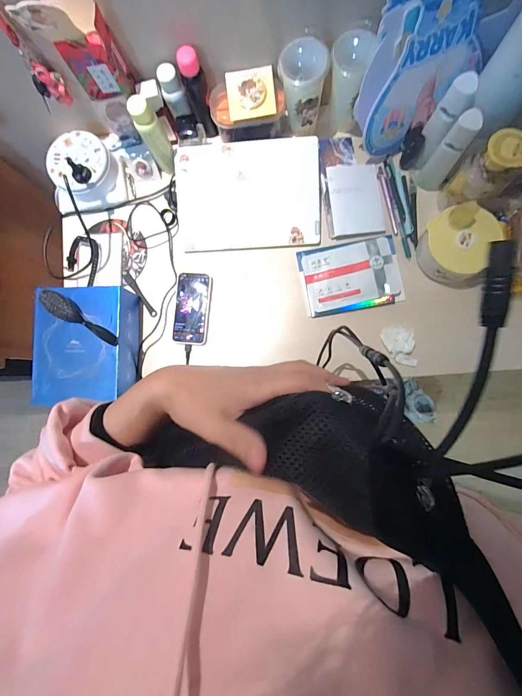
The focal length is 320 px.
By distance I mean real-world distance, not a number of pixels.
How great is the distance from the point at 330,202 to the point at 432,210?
0.698 ft

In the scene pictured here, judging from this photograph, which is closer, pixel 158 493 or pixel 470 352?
pixel 158 493

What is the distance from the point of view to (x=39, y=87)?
599 mm

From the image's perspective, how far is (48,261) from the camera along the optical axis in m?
0.76

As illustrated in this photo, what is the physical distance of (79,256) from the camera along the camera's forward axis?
0.72m

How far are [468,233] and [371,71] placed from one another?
1.070ft

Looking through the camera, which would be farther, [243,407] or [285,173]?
[285,173]

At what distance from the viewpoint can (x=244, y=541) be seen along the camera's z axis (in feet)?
0.58

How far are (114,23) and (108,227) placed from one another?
0.35m

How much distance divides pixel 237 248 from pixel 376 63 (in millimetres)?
389

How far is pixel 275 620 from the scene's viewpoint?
0.491 feet

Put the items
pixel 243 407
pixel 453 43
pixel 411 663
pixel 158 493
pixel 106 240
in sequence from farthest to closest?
pixel 106 240
pixel 453 43
pixel 243 407
pixel 158 493
pixel 411 663

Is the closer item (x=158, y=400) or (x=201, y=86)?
(x=158, y=400)

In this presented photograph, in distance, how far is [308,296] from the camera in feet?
2.18

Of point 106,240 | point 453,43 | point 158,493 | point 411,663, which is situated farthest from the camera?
point 106,240

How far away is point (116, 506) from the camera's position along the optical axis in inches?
7.91

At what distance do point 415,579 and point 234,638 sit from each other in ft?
0.32

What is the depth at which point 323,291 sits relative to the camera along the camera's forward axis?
0.65 meters

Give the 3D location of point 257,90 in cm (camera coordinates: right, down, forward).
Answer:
(-0.6, -49.6, 61.2)

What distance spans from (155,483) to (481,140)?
2.354 ft

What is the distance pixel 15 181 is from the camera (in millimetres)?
858

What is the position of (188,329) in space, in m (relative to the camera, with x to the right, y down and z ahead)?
(-0.155, -0.039, 0.680)

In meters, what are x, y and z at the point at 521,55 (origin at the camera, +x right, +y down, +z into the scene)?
(0.371, -0.416, 0.452)
